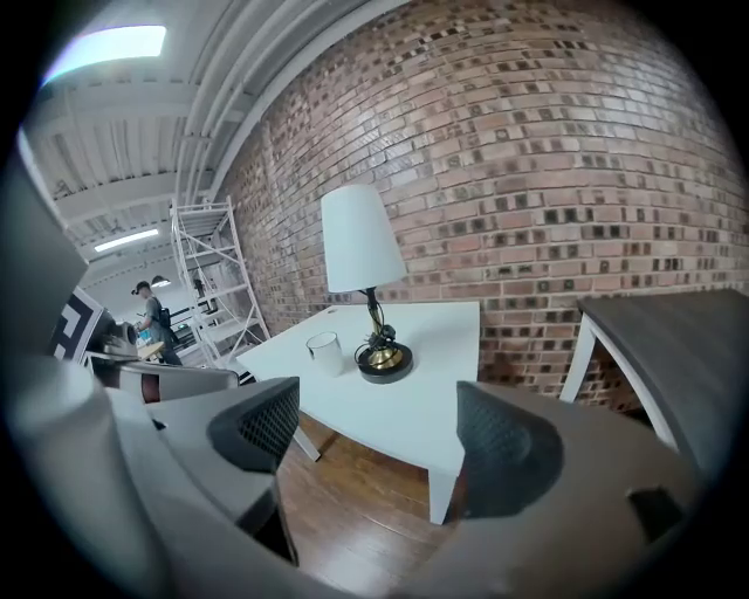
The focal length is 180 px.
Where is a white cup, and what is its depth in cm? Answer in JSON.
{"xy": [323, 346], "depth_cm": 37.2}
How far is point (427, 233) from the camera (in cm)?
65.5
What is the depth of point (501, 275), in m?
0.561
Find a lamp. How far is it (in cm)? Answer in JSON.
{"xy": [363, 254], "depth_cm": 27.5}
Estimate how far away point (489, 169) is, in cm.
46.0
